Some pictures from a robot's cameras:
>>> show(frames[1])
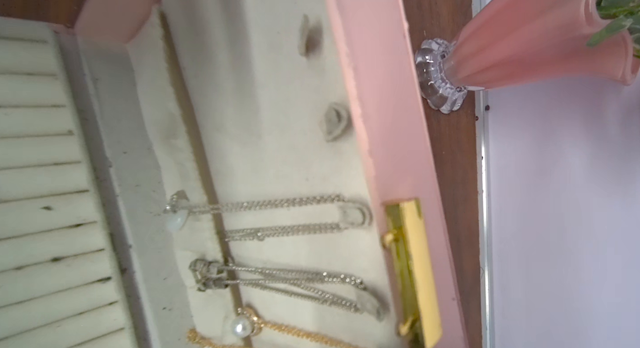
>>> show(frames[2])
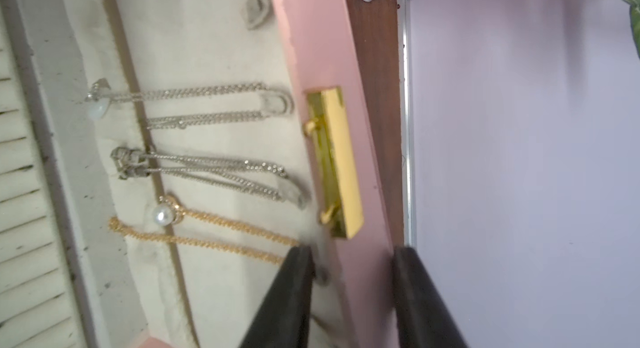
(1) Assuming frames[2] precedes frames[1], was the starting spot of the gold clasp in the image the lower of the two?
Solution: No.
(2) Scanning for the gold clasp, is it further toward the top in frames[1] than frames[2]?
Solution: No.
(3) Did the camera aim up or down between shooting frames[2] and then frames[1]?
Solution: Up.
